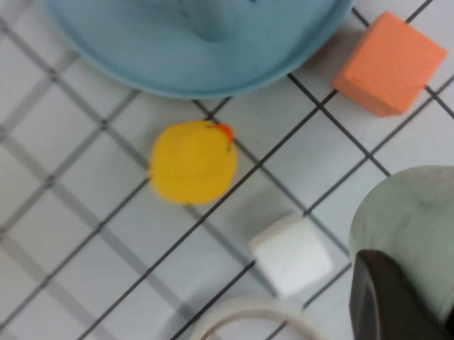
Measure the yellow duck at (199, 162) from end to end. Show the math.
Actual size ≈ 4.9 cm
Endpoints: (150, 162), (237, 162)
Apparent size = 237 - 150 = 87 px
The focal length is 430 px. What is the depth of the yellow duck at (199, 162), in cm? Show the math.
Depth = focal length * actual size / apparent size = 430 * 4.9 / 87 = 24.2 cm
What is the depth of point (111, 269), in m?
0.275
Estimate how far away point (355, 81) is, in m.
0.215
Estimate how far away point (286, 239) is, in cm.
23.4
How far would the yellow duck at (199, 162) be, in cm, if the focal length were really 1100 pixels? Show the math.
Depth = focal length * actual size / apparent size = 1100 * 4.9 / 87 = 62.0 cm
